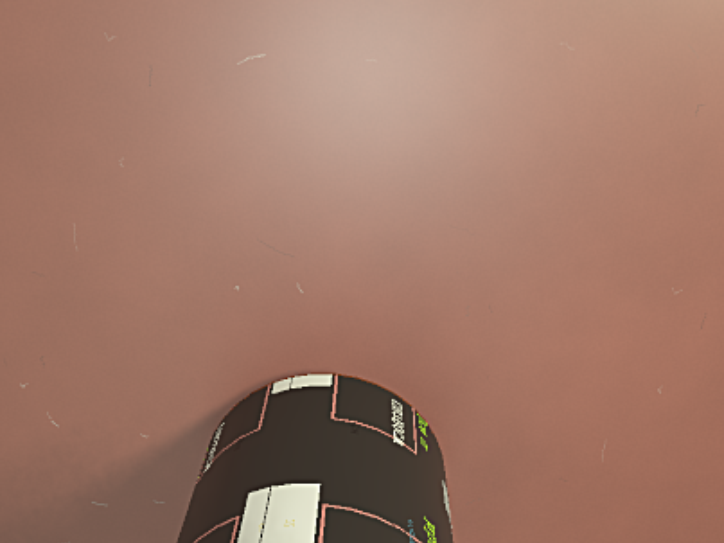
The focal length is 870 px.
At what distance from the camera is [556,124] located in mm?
231

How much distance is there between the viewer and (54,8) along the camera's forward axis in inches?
8.79

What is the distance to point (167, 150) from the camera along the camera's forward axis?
23.6cm

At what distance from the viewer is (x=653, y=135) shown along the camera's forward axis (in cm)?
23.2

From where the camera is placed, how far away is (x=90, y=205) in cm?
24.3
